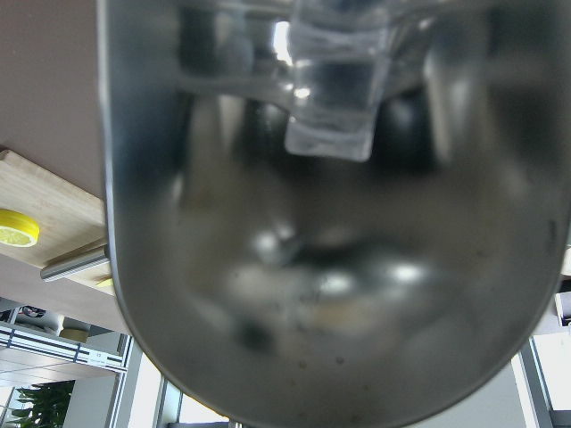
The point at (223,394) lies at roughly 19.8cm from the camera.
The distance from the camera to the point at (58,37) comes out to 31.8cm.
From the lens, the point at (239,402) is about 19.8cm away.
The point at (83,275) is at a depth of 67.9cm.
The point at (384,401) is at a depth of 20.7cm.
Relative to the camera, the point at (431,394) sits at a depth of 21.2cm.
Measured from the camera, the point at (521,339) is 22.5cm away.
